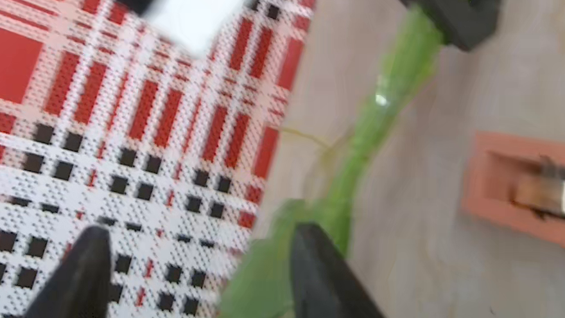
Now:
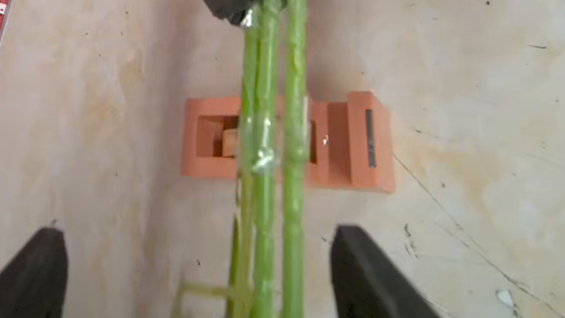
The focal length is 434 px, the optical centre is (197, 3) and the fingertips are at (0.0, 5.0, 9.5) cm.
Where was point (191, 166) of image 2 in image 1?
[476, 204]
